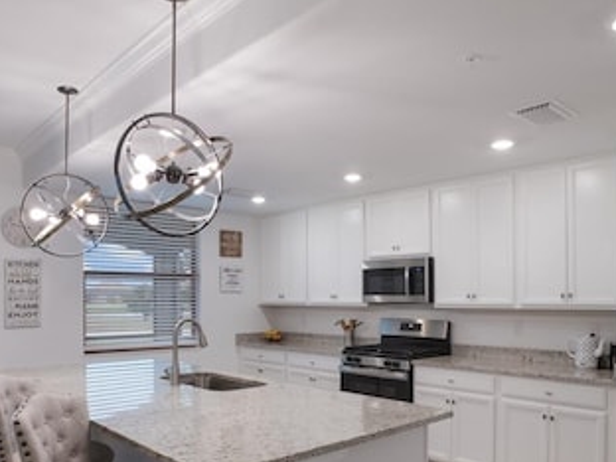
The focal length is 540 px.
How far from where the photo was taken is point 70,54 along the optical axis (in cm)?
281

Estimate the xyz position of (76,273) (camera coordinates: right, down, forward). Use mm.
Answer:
(-2137, 408, 4907)

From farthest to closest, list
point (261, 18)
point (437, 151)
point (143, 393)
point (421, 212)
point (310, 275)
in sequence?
point (310, 275), point (421, 212), point (437, 151), point (143, 393), point (261, 18)

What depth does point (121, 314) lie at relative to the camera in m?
5.36

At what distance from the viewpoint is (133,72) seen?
9.55 ft

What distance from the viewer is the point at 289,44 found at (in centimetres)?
216

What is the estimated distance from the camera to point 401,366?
171 inches

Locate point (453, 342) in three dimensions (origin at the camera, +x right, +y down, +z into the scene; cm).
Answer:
(130, 102, 480)

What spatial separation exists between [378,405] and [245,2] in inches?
68.6

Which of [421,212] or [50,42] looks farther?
[421,212]

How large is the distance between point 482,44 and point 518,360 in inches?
113

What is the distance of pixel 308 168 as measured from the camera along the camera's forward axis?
4.24 metres

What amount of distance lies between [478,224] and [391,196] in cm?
92

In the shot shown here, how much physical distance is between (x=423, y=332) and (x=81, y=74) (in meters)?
3.46

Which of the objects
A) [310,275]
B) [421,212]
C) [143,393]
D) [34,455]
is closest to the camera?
[34,455]

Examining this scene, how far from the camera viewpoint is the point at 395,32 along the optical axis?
2.10 metres

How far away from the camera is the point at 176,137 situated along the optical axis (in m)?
2.03

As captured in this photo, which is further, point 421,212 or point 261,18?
point 421,212

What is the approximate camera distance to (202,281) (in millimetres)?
5994

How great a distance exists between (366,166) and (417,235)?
96 cm

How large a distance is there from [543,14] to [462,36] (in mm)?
281

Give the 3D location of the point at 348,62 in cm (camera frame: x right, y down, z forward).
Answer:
(16, -69, 234)

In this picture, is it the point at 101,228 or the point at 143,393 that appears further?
the point at 101,228
